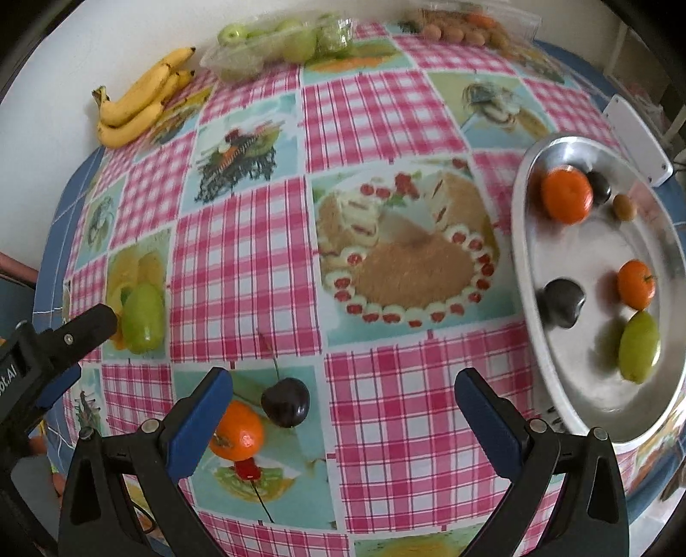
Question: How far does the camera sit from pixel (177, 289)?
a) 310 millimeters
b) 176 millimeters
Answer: b)

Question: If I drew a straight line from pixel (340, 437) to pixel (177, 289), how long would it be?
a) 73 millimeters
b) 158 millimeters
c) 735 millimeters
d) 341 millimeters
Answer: b)

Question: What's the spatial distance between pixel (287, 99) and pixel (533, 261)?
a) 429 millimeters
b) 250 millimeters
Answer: b)

